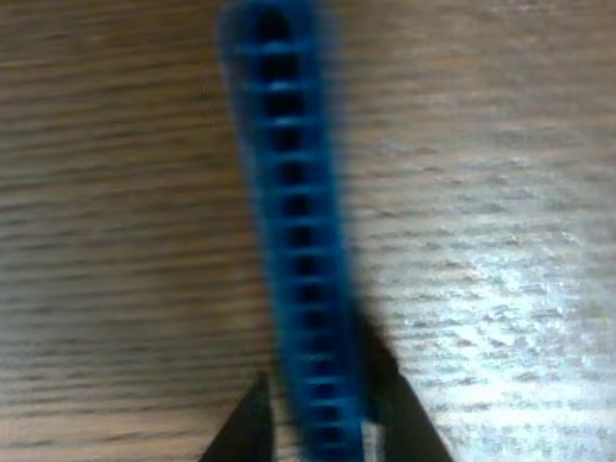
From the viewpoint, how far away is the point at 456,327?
9.2 cm

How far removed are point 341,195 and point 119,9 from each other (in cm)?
3.9

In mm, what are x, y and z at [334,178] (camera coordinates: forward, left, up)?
(76, -4, 7)

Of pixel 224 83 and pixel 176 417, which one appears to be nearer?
pixel 224 83

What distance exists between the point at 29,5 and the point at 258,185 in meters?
0.037

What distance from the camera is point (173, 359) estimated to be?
0.092 meters

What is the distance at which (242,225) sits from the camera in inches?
3.23

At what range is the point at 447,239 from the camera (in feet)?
0.279

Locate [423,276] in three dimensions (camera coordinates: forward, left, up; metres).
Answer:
(0.087, -0.018, -0.007)

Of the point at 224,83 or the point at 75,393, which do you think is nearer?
the point at 224,83

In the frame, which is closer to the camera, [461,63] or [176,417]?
[461,63]

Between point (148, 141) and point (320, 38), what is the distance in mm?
28

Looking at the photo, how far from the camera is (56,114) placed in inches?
2.91

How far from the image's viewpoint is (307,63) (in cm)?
6.8

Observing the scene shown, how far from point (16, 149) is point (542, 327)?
0.086 m

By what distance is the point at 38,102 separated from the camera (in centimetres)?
7.3

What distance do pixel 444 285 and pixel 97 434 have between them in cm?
6.5

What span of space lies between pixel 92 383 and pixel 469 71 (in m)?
0.077

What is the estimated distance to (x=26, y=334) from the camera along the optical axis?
0.290 ft

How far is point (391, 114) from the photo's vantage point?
0.251ft

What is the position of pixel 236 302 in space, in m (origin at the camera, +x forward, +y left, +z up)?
(0.088, 0.011, -0.011)
